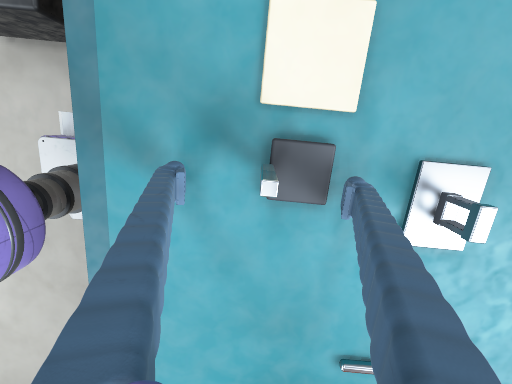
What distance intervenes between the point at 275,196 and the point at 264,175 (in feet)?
0.084

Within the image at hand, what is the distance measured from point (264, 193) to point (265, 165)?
0.084 m

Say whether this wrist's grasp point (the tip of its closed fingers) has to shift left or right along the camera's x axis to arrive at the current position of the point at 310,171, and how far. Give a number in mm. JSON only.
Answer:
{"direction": "right", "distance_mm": 59}

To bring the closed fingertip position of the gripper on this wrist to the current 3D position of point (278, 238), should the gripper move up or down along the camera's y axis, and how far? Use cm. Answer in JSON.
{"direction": "down", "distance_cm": 7.3}

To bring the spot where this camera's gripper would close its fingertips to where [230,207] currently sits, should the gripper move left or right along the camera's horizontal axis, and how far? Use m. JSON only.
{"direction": "left", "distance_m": 0.046}

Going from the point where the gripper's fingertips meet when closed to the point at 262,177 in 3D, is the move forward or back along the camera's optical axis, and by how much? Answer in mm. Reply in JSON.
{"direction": "back", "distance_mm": 85}

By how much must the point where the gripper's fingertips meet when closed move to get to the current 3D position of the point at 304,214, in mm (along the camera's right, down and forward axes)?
(58, 38, 38)

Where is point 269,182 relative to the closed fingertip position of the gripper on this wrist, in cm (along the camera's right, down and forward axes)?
(0.2, -0.2, -9.3)

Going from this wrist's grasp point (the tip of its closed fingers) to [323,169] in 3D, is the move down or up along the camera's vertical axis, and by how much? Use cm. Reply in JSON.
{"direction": "up", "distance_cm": 2.2}

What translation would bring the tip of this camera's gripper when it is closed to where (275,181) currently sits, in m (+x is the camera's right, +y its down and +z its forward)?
(0.007, -0.003, -0.093)

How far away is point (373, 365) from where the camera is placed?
0.291ft

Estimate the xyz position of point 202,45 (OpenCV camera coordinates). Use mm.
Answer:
(-64, -175, 290)

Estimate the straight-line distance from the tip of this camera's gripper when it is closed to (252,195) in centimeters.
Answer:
3.7

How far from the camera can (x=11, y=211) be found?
19.30 inches

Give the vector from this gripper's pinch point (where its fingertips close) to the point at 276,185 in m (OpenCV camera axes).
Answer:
(0.008, 0.000, -0.093)

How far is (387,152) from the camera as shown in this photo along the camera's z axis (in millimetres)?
317

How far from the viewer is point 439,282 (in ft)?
1.192

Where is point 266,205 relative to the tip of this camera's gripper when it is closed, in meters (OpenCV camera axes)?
(0.005, 0.025, 0.036)

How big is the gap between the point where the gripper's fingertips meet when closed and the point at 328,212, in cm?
10.4

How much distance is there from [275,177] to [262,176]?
0.039 feet
